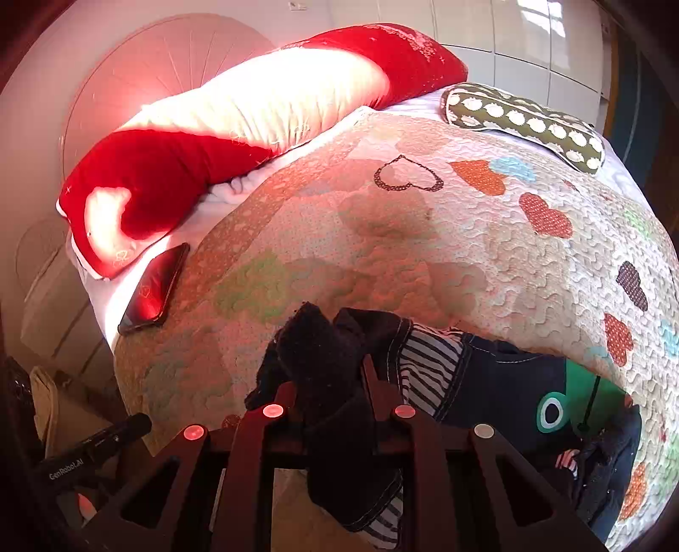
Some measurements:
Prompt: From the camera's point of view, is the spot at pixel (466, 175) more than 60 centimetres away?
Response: No.

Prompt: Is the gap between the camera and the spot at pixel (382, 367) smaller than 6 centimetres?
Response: No.

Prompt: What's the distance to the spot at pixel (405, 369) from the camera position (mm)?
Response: Estimated at 137 millimetres.

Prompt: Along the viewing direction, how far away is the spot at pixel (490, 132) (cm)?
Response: The depth is 42.6 centimetres.

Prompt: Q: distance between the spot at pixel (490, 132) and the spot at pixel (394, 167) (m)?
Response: Roughly 0.306 metres.

